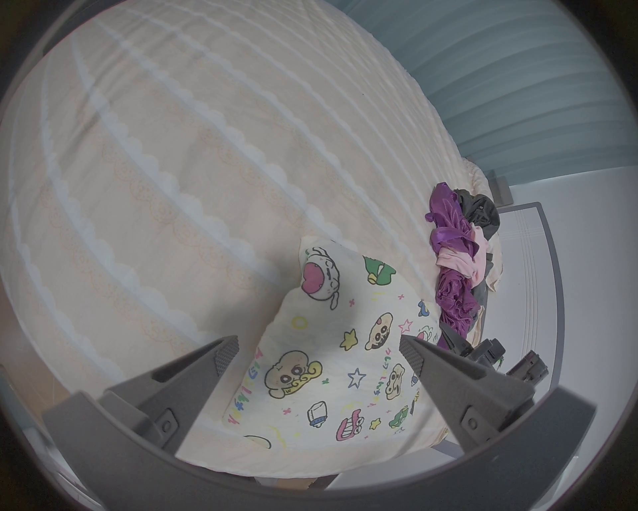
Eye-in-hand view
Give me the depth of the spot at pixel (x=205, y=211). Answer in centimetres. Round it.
12 centimetres.
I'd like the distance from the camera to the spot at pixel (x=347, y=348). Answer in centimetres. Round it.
15 centimetres.
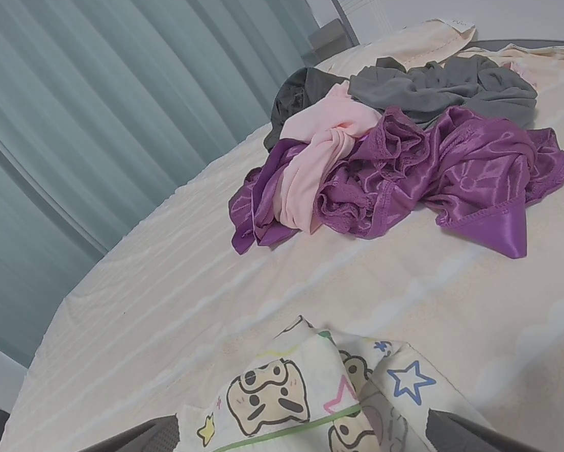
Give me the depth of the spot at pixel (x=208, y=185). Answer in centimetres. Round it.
81 centimetres.
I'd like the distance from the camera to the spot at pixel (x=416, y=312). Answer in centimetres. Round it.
15 centimetres.
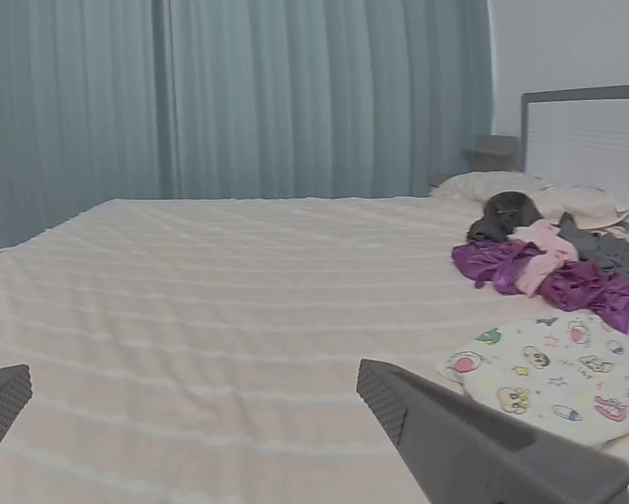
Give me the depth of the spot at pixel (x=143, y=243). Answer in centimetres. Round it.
89 centimetres.
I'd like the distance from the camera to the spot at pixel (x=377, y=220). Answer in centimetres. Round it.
120 centimetres.
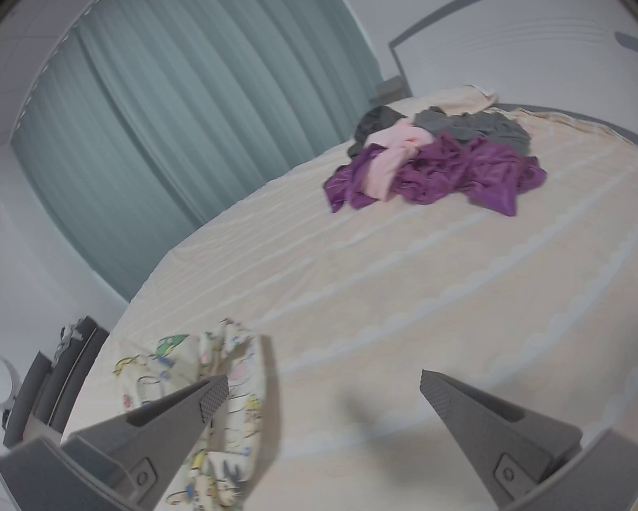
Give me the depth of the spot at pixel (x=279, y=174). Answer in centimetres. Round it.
145 centimetres.
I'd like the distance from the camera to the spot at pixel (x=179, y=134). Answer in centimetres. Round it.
119 centimetres.
